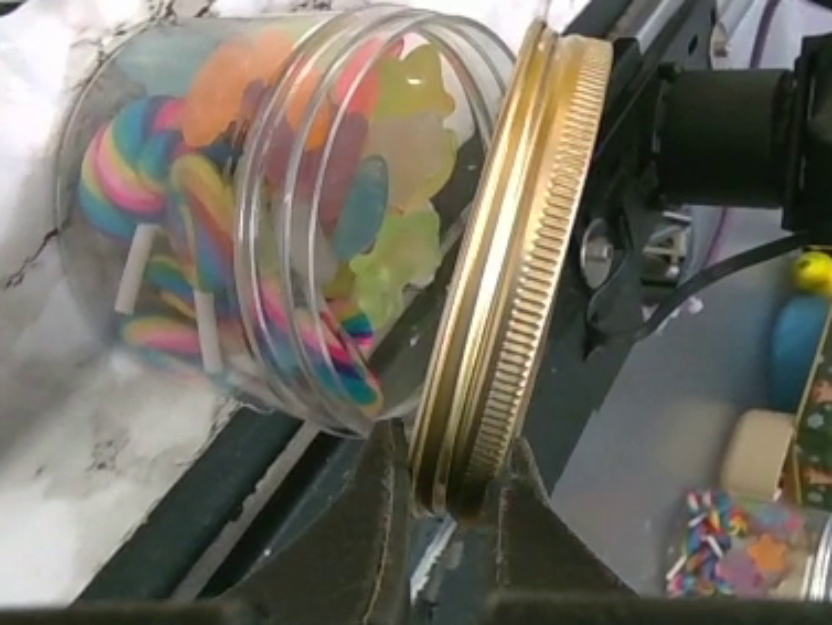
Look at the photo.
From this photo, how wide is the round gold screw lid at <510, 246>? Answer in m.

0.014

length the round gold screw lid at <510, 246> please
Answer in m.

0.073

